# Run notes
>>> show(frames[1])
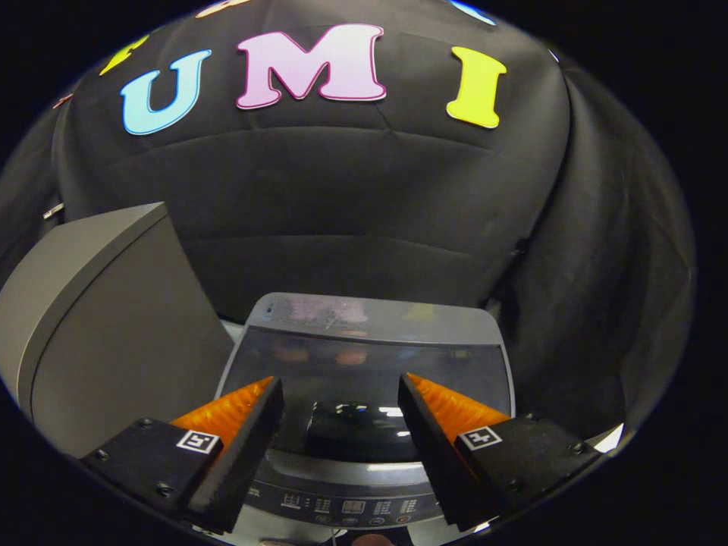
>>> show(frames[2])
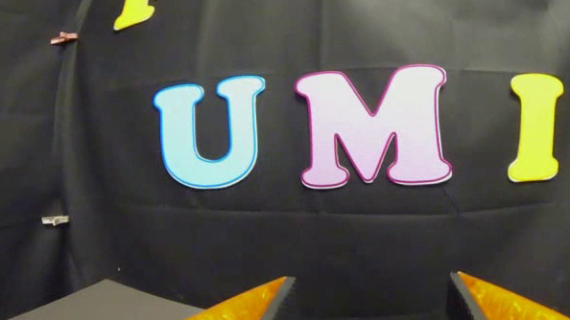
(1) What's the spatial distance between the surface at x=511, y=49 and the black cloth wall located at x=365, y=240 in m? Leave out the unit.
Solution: 0.714
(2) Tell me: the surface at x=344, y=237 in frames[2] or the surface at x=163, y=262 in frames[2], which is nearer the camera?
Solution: surface at x=344, y=237 in frames[2]
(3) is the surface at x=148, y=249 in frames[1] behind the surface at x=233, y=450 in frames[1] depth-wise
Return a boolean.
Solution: true
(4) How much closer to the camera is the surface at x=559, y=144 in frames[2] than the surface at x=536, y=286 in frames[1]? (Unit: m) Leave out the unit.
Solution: 0.165
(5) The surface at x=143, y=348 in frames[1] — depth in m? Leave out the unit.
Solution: 0.158
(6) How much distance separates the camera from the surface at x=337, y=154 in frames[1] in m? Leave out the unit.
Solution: 0.561
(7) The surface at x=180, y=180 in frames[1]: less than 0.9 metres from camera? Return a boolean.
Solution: true
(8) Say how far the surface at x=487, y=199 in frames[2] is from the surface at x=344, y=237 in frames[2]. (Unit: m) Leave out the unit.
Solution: 0.388
